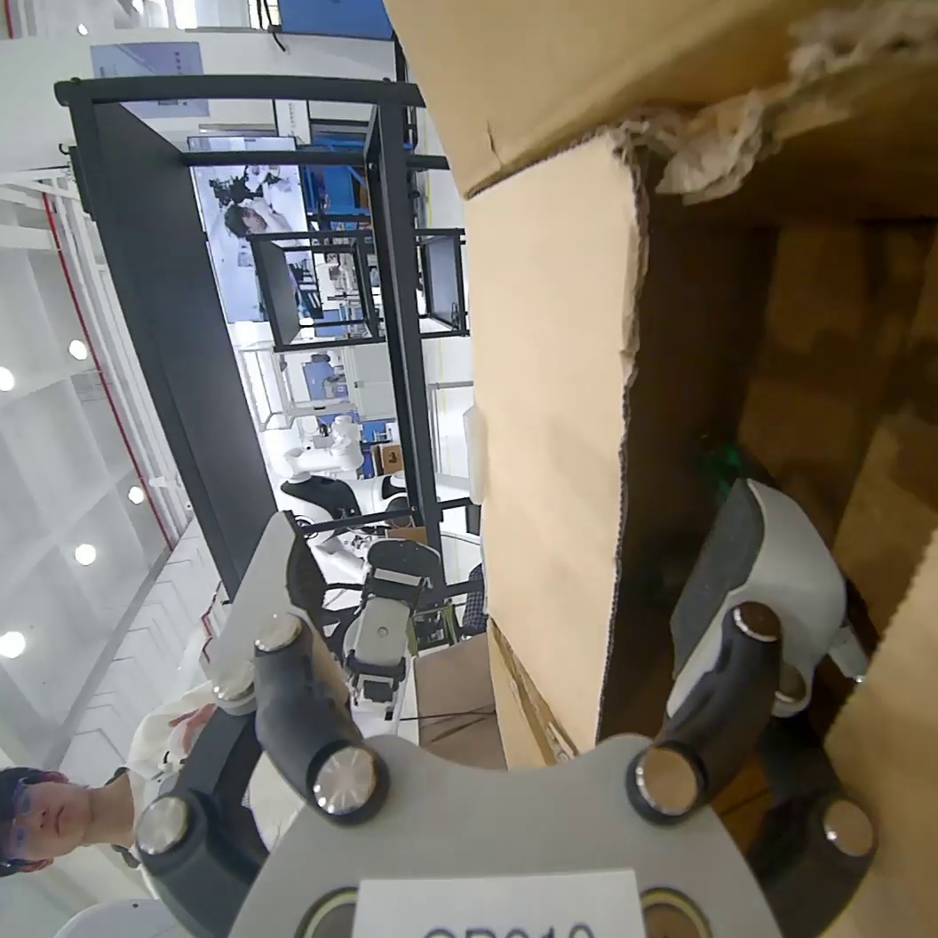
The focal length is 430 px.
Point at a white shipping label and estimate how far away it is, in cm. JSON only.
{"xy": [569, 903], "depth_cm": 5.0}
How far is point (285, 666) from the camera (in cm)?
7.5
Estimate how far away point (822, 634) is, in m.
0.07
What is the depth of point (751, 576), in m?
0.08
